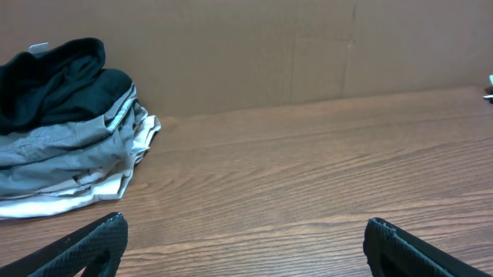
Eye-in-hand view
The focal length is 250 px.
> On which side, left or right, of the fingers is the black fabric near (58, 88)?
Left
> Please say whether the grey garment near (29, 147) lies to the right of the robot's hand.
No
> Along the viewing direction, how far away is the grey garment near (29, 147)?
32.1 centimeters
